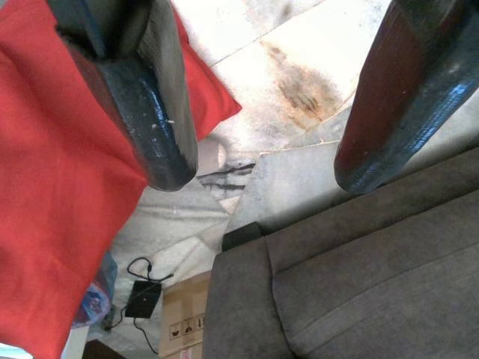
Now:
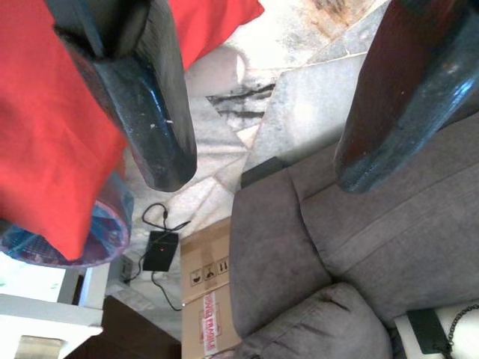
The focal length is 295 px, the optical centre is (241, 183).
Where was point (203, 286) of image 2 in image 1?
[180, 341]
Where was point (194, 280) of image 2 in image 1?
[173, 334]
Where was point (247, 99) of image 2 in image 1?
[229, 175]
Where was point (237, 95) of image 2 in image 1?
[220, 171]
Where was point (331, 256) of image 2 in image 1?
[295, 337]
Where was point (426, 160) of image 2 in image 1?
[385, 253]
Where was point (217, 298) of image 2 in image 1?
[193, 354]
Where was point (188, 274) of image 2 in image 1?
[168, 326]
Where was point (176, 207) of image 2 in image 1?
[160, 261]
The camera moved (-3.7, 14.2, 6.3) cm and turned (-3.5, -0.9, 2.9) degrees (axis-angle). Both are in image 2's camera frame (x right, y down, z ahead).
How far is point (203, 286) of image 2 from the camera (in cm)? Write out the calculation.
Same point in image 1: (180, 341)
Lens distortion: small
Without the rotation = (180, 341) rotated by (3.5, 0.9, -2.9) degrees = (194, 321)
Shift in y = 321 − 286 = 35 px
Pixels from centre = 321 − 183 = 138 px
Depth = (focal length × move down − pixels from centre × move ahead) / shift = (295 × 14.2 − 138 × 6.3) / 35 = (4189 − 869.4) / 35 = 3319.6 / 35 = 94.8 cm
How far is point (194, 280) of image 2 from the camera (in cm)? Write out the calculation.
Same point in image 1: (173, 334)
Lens distortion: small
Without the rotation = (173, 334) rotated by (3.5, 0.9, -2.9) degrees = (187, 314)
Shift in y = 314 − 280 = 34 px
Pixels from centre = 314 − 183 = 131 px
Depth = (focal length × move down − pixels from centre × move ahead) / shift = (295 × 14.2 − 131 × 6.3) / 34 = (4189 − 825.3) / 34 = 3363.7 / 34 = 98.9 cm
